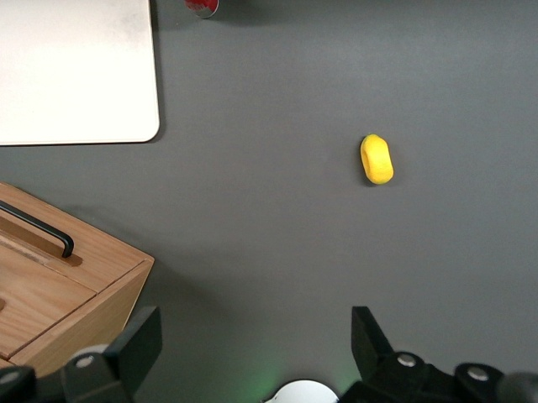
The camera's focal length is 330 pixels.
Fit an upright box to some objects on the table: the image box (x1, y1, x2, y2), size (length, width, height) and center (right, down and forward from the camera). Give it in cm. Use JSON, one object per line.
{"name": "yellow toy", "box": [361, 133, 393, 185], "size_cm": [8.1, 4.1, 5.4], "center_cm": [17.8, -7.1, 54.5]}

